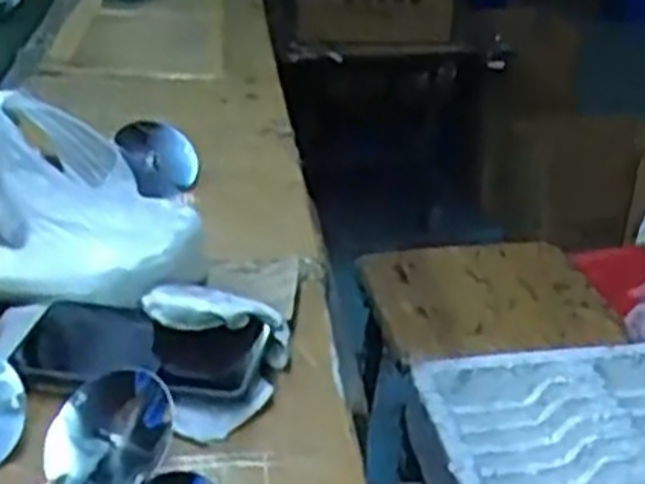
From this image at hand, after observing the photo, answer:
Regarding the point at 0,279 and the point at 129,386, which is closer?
the point at 129,386

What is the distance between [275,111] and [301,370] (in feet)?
1.924

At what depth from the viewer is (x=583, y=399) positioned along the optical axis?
972 mm

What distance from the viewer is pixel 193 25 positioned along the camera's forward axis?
1.569 metres

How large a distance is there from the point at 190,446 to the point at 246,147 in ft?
1.611

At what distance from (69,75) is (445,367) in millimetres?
645

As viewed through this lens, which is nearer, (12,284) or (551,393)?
(12,284)

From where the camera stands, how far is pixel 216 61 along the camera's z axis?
1.426m

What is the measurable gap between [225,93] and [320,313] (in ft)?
2.027

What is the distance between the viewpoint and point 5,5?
1627 millimetres

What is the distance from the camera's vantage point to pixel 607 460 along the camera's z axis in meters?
0.878

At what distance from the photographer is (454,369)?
1001 mm

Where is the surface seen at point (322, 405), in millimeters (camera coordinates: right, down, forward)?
(0, 110, 647)

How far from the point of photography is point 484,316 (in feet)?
3.813

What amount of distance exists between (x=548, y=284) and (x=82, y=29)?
2.712ft

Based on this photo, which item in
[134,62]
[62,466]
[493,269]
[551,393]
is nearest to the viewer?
[62,466]

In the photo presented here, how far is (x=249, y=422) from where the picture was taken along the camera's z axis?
0.620 meters

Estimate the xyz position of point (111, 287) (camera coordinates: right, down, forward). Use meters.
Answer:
(-0.146, 0.032, 0.688)

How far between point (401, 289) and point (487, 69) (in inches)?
50.09

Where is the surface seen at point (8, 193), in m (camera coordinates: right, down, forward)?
(-0.208, -0.032, 0.667)

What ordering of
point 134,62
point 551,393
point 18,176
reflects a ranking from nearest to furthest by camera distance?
point 18,176 < point 551,393 < point 134,62

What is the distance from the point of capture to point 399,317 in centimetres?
114.9

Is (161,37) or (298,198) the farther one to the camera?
(161,37)
